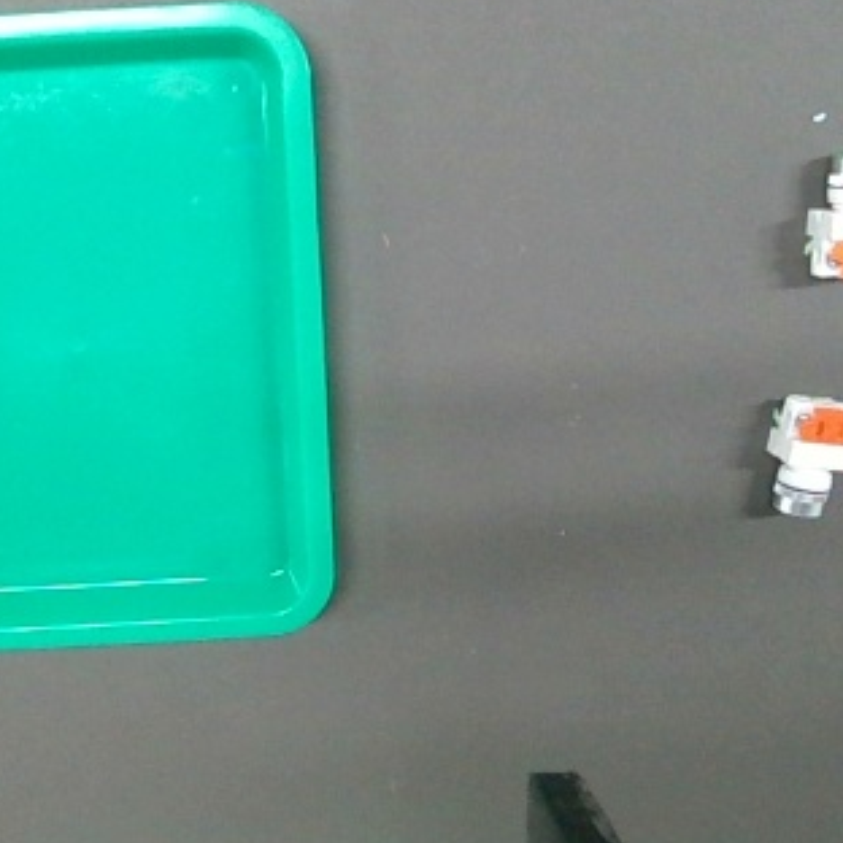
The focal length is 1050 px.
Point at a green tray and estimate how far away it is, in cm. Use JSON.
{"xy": [52, 214], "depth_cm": 54.7}
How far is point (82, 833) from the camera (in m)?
0.661
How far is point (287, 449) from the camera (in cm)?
57.4
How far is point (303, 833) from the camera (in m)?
0.662
